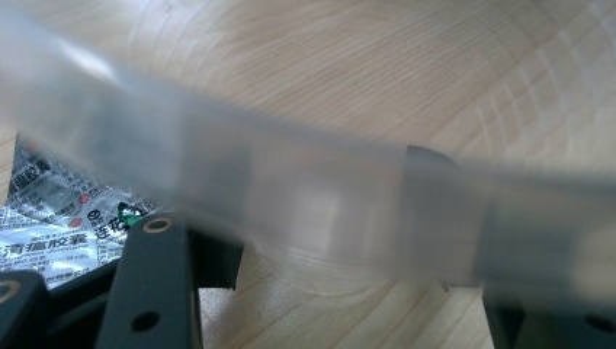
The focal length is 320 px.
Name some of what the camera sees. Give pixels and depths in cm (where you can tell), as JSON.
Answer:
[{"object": "clear plastic cup", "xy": [313, 211]}, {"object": "silver foil packet", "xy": [50, 218], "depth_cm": 10.0}]

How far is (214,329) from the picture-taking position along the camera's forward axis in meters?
0.092

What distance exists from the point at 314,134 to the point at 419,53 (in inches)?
2.98

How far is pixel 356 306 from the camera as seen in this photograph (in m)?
0.095

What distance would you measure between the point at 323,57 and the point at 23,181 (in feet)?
0.393

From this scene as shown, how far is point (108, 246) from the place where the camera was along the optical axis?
0.310ft

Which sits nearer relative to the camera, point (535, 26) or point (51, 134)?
point (51, 134)

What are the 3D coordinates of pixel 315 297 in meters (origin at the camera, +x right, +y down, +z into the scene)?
(0.002, 0.037, 0.096)

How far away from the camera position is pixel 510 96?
0.435 feet

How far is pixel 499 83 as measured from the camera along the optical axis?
0.445 feet

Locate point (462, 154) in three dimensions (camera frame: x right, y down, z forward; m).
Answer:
(0.058, -0.008, 0.119)

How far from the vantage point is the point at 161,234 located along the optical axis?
0.227 feet

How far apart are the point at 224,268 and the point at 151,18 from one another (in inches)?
5.28

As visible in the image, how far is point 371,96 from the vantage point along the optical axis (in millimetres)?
131

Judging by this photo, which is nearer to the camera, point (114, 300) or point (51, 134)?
point (114, 300)

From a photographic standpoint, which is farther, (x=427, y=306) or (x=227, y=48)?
(x=227, y=48)

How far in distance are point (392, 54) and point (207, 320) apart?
12.9 cm

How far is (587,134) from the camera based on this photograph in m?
0.124
